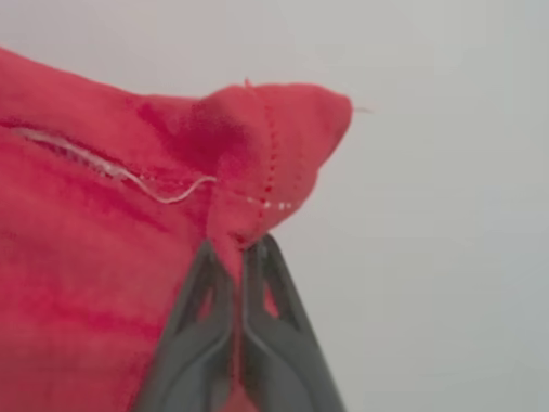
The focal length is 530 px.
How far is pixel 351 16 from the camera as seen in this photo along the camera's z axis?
37.9 centimetres

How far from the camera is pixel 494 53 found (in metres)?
0.39

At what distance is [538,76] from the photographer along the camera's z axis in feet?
1.28

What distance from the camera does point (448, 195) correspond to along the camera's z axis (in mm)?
394

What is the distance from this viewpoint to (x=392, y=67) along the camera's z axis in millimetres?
382

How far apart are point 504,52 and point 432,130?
7.6cm

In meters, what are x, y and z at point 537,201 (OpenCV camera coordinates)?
(0.186, -0.005, 0.399)

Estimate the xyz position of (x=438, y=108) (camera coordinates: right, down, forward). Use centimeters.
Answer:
(11.5, -6.9, 38.6)

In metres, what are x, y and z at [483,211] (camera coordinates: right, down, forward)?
(0.147, 0.003, 0.397)

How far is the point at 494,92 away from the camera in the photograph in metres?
0.39

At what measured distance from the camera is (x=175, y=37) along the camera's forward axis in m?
0.36

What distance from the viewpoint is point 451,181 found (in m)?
0.39

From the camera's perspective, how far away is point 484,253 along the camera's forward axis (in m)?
0.40
